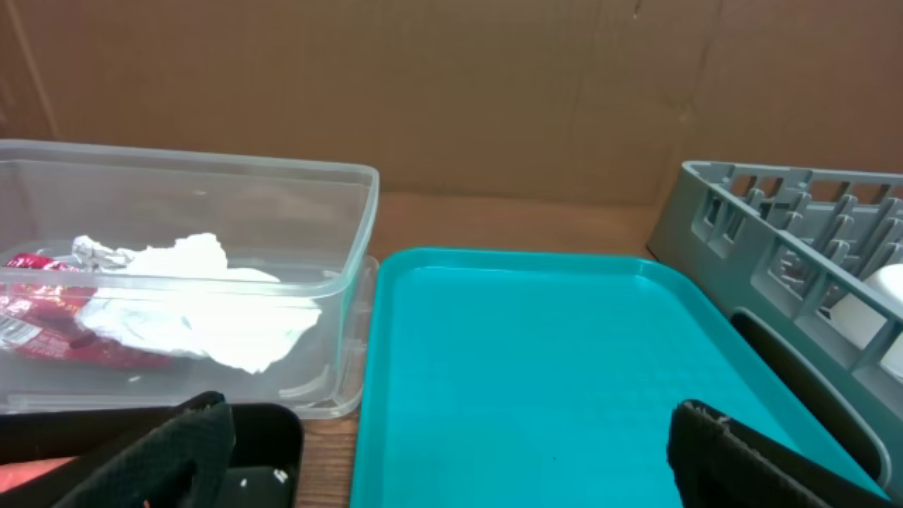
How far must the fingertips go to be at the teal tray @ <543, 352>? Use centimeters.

27.4 centimeters

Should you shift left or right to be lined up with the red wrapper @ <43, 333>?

left

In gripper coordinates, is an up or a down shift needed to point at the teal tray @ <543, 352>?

down

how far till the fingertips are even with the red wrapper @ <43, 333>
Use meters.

0.153 meters

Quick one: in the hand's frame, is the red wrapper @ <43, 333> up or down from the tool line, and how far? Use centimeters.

down 9.1 centimeters

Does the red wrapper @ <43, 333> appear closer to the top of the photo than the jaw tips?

yes

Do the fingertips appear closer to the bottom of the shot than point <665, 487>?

no

